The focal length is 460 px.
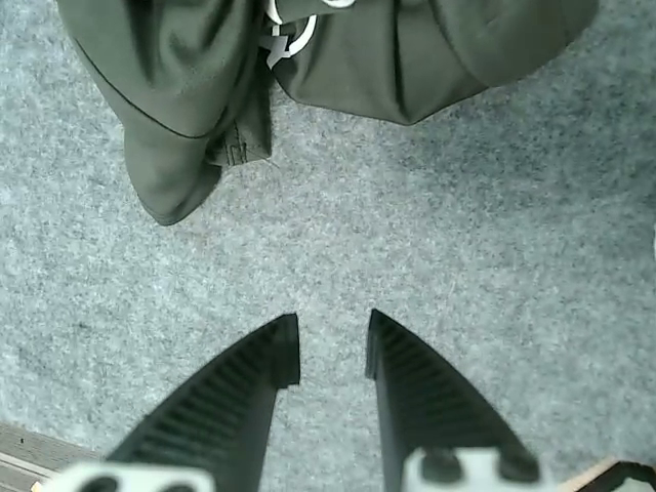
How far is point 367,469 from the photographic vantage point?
0.26m

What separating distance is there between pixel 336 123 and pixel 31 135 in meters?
0.13

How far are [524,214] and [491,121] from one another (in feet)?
0.14

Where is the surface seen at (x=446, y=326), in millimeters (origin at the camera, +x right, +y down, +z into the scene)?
(61, 41, 223)

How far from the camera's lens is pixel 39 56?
0.19 meters

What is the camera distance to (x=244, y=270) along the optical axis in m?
0.22

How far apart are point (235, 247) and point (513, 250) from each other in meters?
0.13

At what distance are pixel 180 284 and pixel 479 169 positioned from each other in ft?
0.48

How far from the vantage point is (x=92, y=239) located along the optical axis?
0.22 m

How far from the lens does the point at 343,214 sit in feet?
0.69

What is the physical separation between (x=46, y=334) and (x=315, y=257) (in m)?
0.14

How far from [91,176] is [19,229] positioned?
46 millimetres

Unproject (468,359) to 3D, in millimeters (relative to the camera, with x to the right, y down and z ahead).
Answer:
(73, 57, 229)

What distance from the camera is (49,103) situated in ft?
0.65

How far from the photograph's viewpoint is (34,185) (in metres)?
0.21

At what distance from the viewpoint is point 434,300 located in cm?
21.9

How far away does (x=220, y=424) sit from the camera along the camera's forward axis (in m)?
0.09

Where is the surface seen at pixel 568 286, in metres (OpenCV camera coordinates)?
(0.112, 0.020, 0.211)
